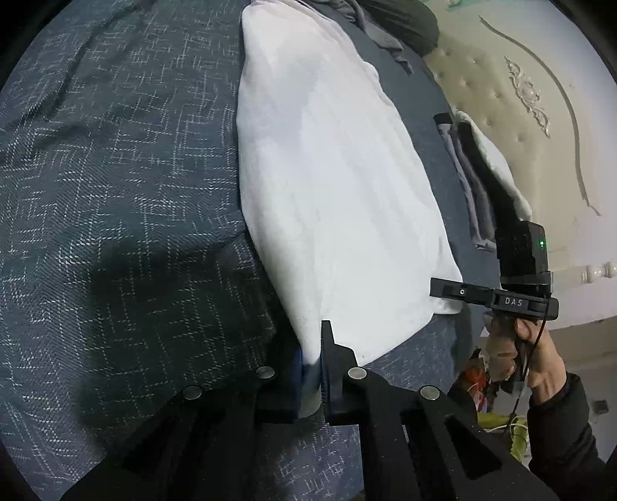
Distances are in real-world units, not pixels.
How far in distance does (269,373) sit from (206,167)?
104 millimetres

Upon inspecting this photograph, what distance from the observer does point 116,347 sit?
0.070 m

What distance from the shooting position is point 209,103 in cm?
11.8

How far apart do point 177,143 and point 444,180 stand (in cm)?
48.1

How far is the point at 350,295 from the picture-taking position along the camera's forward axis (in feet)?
0.525

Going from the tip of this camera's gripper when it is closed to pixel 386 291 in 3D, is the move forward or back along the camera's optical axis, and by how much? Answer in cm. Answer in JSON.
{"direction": "forward", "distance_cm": 5.7}

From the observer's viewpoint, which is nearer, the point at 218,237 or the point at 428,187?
the point at 218,237

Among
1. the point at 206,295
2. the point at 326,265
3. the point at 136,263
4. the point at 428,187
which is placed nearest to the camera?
the point at 136,263

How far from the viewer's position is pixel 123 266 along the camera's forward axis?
7.8 cm

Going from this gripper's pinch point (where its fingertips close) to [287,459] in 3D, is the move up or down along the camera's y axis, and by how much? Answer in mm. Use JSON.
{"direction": "down", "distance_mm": 79}

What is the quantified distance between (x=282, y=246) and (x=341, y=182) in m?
0.077

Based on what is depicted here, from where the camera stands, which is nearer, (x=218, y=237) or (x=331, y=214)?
(x=218, y=237)

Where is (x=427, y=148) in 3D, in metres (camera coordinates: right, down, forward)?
(0.237, -0.232, 0.400)

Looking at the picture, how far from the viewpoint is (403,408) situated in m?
0.063

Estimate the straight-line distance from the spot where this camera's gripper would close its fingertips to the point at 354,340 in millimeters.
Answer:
42

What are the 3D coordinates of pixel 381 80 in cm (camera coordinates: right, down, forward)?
(14.0, -35.0, 34.4)

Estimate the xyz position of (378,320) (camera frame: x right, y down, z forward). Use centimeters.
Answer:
(5.4, 4.1, 17.6)

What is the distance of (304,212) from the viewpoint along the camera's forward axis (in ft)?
0.459

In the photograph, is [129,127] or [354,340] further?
[354,340]

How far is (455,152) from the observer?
0.489 m

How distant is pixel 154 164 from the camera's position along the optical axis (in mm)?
93

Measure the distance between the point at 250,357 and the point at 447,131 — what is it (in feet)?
2.268

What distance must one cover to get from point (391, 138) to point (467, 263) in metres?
0.302

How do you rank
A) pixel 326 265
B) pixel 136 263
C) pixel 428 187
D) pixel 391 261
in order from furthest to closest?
1. pixel 428 187
2. pixel 391 261
3. pixel 326 265
4. pixel 136 263

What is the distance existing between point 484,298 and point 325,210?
0.633 ft

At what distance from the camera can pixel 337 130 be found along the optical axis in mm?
177

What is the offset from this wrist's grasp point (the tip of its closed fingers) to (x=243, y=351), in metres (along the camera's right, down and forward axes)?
(-0.030, 0.006, -0.021)
